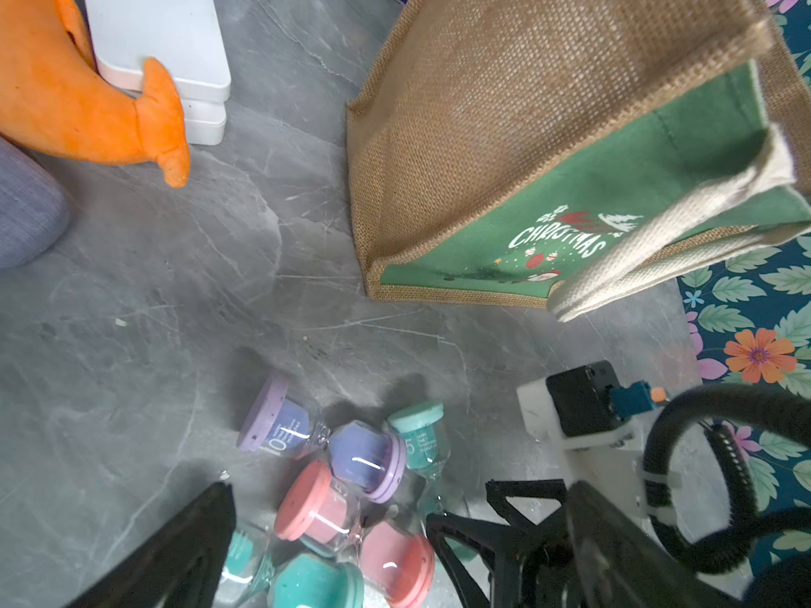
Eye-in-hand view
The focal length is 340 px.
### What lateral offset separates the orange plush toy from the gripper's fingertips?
left by 0.181 metres

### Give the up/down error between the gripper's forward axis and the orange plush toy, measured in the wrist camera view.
up by 0.113 metres

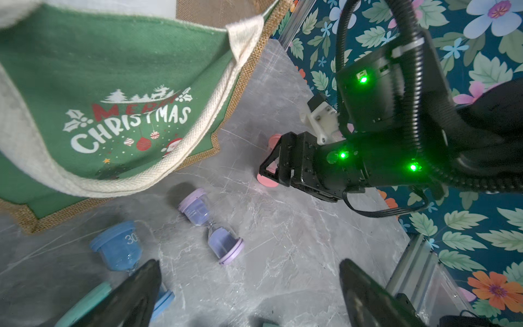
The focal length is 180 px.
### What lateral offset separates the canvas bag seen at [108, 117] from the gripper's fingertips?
left by 0.121 metres

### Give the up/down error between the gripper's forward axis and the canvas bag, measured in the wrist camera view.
up by 0.052 metres

